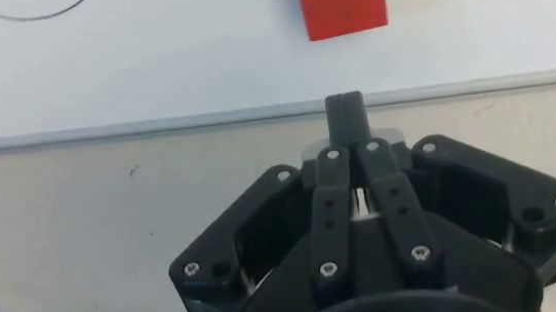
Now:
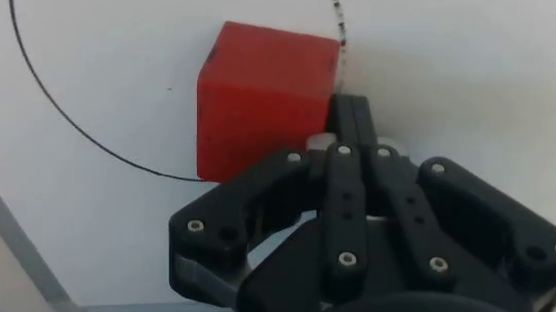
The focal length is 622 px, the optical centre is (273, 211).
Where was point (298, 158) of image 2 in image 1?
moved
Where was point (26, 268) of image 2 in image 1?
out of view
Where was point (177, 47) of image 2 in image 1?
out of view
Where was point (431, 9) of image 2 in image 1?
out of view
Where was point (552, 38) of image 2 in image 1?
out of view
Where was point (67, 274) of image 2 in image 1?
out of view
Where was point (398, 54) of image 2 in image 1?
out of view
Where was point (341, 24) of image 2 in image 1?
out of view
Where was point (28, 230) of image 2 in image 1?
out of view
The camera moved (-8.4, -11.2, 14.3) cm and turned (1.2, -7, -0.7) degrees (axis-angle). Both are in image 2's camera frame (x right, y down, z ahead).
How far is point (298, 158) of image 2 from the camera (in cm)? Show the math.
Match in image 1: it moved, so can't triangulate
Depth ≈ 19.4 cm
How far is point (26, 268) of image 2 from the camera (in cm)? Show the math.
Match in image 1: out of view, so can't triangulate
Depth ≈ 40.6 cm
